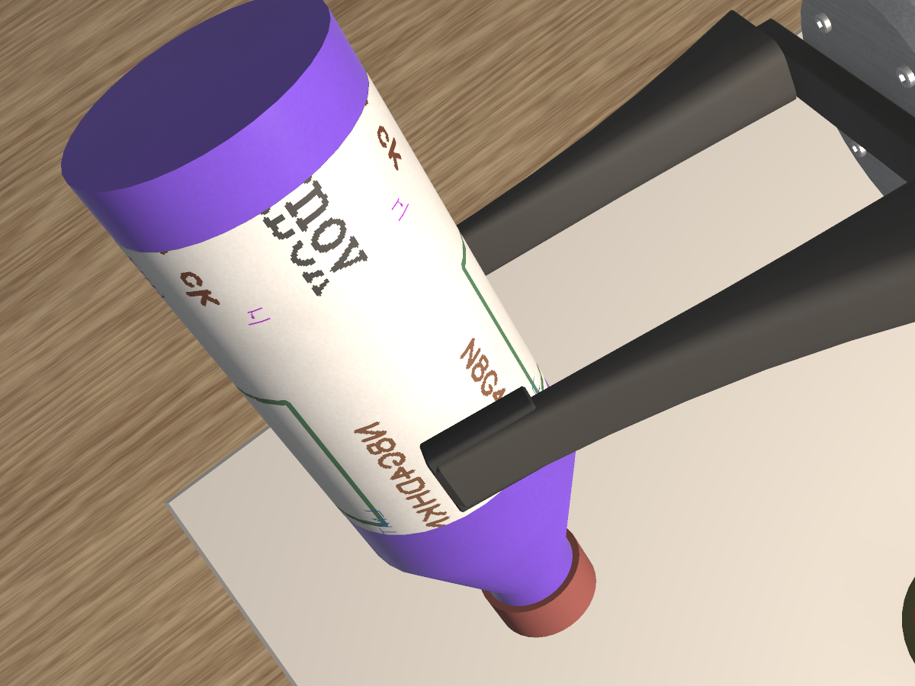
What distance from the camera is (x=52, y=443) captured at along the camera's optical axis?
51.21 inches

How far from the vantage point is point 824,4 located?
266 mm

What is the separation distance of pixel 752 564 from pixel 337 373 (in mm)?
344

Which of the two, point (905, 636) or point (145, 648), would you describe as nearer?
point (905, 636)

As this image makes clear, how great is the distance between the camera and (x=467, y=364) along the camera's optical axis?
24.6 centimetres

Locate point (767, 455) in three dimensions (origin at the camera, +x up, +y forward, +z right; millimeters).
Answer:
(-52, 535, 143)

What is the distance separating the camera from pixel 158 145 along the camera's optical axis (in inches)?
8.28

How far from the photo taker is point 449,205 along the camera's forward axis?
4.453 ft

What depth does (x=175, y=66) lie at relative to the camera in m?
0.234

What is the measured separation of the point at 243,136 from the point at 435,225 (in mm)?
51

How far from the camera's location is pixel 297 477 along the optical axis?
0.536 m

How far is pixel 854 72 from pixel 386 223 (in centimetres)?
12.4

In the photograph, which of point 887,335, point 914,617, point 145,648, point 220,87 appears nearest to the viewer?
point 220,87

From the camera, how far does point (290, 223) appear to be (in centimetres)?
21.1

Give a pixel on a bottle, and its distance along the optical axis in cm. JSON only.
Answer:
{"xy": [329, 289], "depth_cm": 22.1}

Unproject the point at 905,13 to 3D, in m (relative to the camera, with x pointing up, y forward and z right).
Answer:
(0.067, 0.236, 0.091)

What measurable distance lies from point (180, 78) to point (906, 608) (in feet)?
1.366

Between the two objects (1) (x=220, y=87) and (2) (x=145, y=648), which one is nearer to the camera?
(1) (x=220, y=87)
